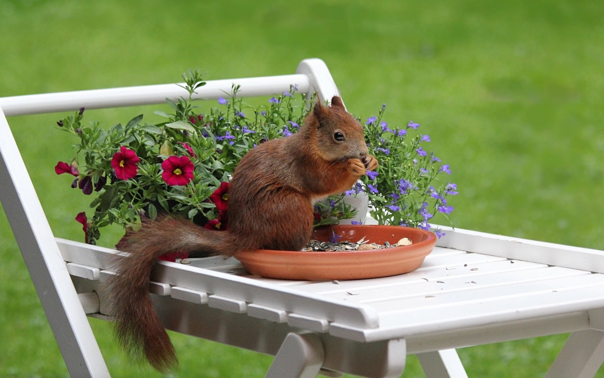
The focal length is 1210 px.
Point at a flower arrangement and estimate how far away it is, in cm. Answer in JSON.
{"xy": [215, 152], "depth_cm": 143.9}
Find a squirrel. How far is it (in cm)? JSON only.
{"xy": [251, 219], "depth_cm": 127.5}
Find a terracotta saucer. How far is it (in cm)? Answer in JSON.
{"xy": [345, 257], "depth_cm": 125.1}
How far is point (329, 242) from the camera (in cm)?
139.8
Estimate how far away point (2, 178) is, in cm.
135.5
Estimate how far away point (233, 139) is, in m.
1.469
